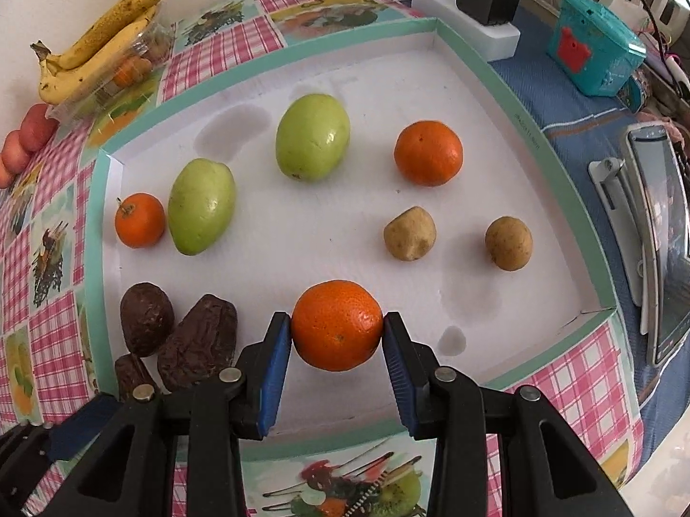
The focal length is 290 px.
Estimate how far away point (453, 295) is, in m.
0.14
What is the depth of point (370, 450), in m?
0.12
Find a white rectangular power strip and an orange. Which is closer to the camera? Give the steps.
White rectangular power strip: pixel (486, 40), depth ≈ 17.0 cm
Orange: pixel (336, 329), depth ≈ 10.6 cm
Comparison: 10.6 < 17.0
Closer: orange
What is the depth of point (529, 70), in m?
0.18
